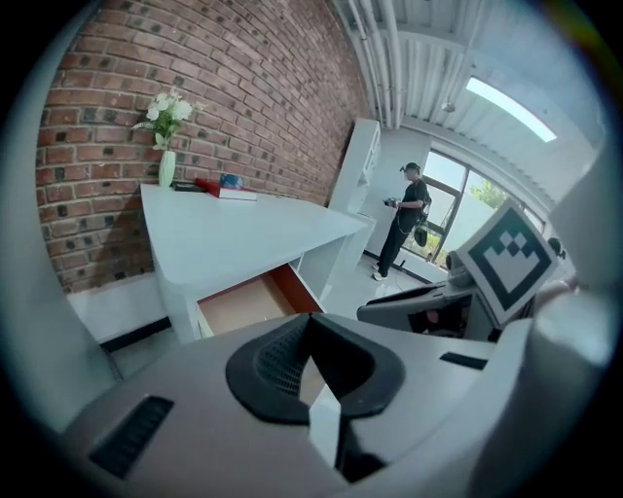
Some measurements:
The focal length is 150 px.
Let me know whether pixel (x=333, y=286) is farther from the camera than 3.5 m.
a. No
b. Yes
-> a
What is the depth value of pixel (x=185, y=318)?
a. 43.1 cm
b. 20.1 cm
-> b
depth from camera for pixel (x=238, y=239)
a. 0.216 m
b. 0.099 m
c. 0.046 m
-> a
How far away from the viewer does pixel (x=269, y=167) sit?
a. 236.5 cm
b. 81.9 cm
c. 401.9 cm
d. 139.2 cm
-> b
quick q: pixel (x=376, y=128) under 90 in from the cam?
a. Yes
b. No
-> a
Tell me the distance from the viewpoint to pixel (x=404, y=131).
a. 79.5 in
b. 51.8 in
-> a
